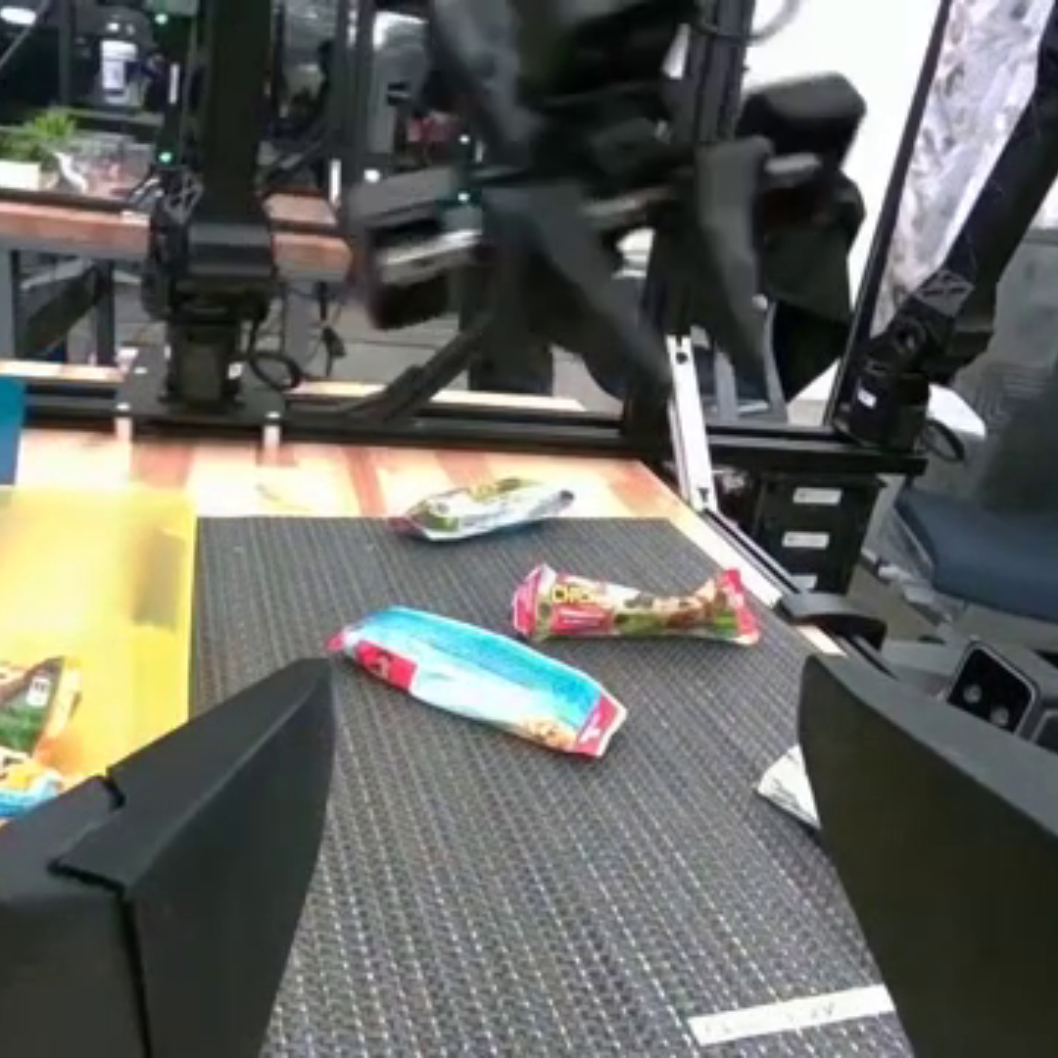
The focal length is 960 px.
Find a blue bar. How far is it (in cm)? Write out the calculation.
Location: (477, 677)
Opposite edges: (344, 626), (618, 725)
Size in pixels = √((618 - 344)² + (725 - 626)²) = 291 px
Real size ≈ 13.5 cm
Depth = focal length × real size / size in pixels = 960 × 13.5 / 291 = 44.5 cm
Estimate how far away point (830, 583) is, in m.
0.90
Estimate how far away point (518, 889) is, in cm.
33.4
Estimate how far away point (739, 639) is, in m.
0.51
